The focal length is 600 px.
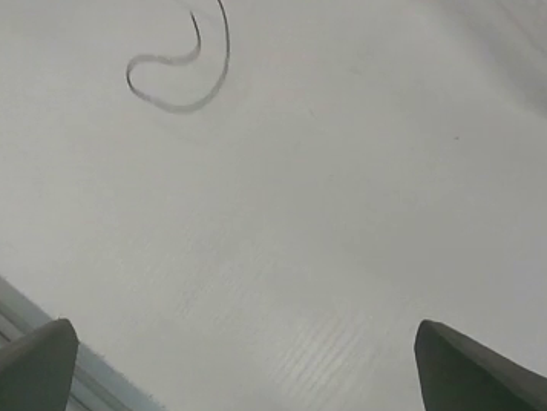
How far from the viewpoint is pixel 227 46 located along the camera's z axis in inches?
18.22

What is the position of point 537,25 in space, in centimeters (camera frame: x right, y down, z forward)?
(17.3, -11.7, 41.3)

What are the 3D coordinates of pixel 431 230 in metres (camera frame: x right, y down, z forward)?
(0.102, 0.017, 0.393)

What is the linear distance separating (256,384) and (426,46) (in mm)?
261

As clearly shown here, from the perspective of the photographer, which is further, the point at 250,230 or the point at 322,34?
the point at 322,34

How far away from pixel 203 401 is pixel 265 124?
197mm

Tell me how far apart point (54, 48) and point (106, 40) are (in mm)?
45

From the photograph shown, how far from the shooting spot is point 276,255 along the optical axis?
1.325ft

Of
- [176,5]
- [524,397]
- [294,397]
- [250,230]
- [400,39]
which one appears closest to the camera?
[524,397]

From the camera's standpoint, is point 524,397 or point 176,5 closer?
point 524,397

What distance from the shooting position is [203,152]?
0.437 meters

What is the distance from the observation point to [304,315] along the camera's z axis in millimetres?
388

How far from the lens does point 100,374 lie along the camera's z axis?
398 millimetres

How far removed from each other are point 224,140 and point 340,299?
0.469ft

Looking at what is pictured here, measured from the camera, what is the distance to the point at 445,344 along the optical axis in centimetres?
12.8

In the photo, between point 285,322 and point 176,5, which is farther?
point 176,5

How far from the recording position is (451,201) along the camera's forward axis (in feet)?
1.304

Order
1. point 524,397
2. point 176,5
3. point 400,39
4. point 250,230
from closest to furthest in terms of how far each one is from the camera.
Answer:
point 524,397 → point 250,230 → point 400,39 → point 176,5

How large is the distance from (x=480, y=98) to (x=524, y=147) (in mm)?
45

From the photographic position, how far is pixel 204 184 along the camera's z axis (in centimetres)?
42.9

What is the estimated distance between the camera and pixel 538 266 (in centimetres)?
37.5

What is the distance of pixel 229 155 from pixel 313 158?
60mm

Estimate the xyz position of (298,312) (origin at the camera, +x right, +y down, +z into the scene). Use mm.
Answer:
(16, 70, 389)
